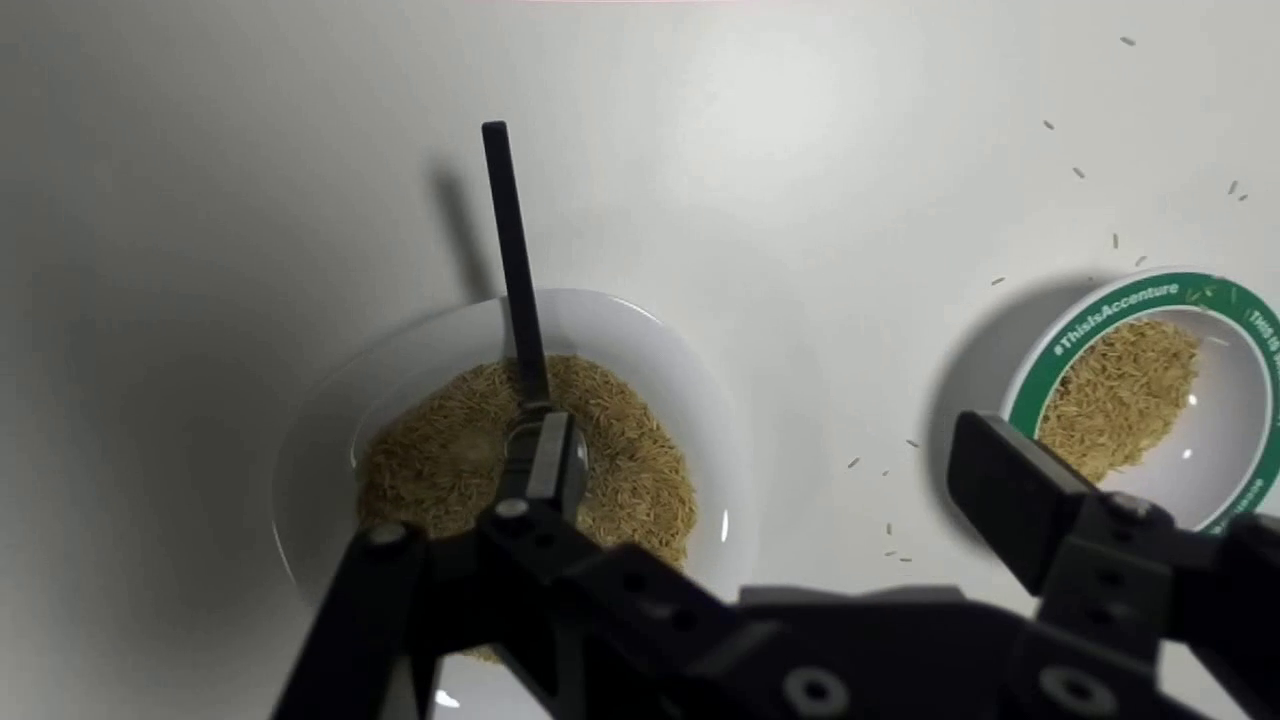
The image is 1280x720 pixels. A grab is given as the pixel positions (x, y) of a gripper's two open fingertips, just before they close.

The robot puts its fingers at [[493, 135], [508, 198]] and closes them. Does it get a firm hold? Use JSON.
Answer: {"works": false, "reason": "too_narrow"}

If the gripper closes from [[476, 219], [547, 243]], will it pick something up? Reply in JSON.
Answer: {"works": true}

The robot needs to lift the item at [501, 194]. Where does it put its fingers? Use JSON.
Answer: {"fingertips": [[470, 206], [543, 197]]}

